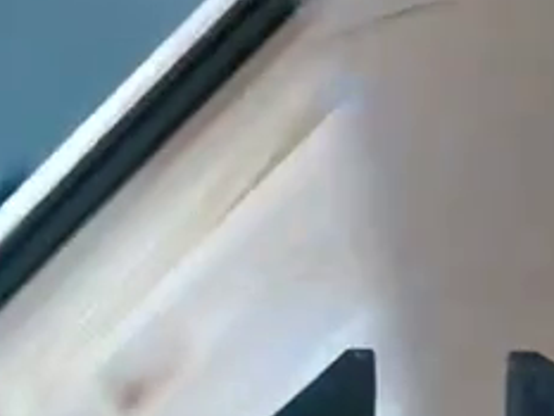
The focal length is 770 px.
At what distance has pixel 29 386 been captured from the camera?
466 millimetres

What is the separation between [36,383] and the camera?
46.5cm

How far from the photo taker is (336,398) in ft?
0.283

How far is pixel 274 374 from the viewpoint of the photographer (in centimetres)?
41.9

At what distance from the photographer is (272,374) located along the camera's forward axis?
1.377ft
